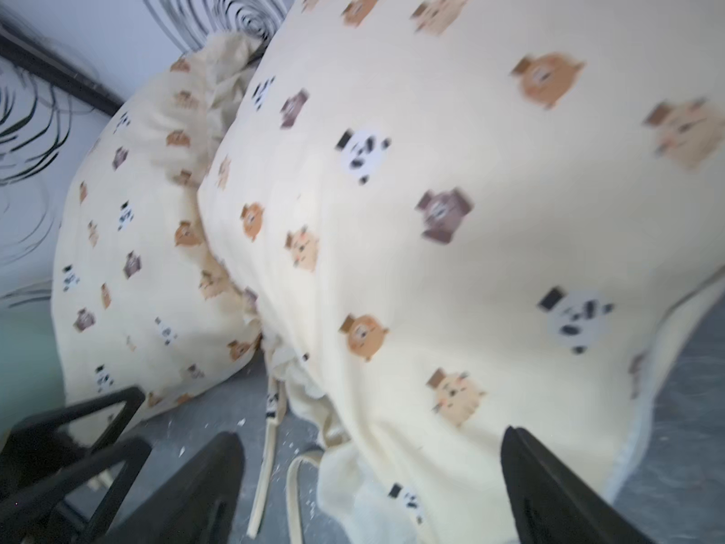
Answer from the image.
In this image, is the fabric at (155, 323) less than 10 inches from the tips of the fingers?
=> No.
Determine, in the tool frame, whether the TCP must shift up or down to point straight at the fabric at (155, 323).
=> Down.
